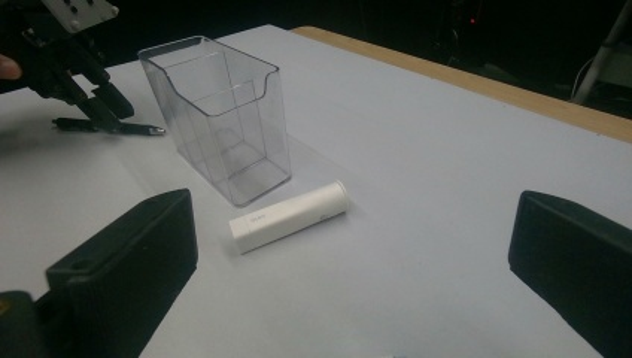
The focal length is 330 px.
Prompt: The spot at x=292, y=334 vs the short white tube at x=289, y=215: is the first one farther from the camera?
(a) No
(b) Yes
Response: (a)

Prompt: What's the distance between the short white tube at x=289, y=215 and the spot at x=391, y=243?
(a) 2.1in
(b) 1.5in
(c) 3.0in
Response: (c)

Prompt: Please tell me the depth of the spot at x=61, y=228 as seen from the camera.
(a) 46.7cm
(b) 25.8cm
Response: (b)

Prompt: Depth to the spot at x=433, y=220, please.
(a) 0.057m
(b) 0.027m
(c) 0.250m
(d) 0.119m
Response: (c)

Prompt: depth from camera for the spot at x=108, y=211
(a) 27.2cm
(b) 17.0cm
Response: (a)

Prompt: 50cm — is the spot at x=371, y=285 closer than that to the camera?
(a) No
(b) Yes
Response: (b)

